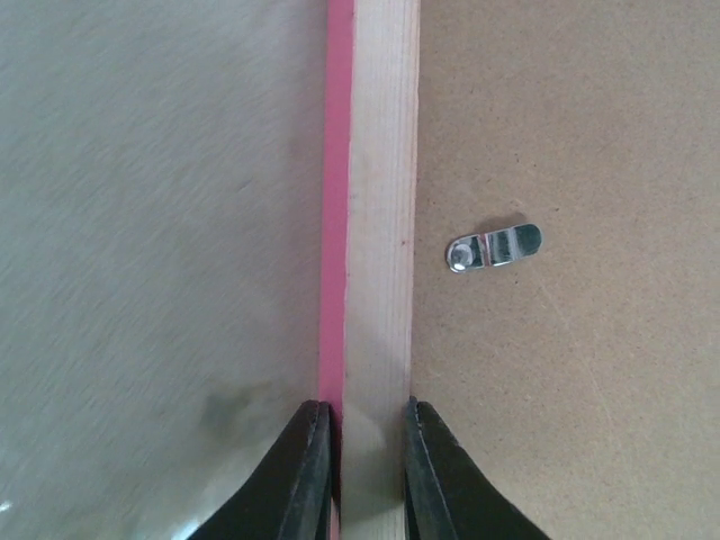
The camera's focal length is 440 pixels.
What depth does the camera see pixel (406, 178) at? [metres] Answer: Roughly 0.093 metres from the viewpoint.
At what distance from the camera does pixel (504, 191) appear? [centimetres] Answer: Looks like 11.8 centimetres.
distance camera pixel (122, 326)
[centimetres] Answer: About 8.8 centimetres from the camera.
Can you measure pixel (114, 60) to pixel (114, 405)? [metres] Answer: roughly 0.068 metres
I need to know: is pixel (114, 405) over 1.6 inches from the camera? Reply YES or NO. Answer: YES
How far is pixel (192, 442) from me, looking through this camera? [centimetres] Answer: Depth: 9.4 centimetres.
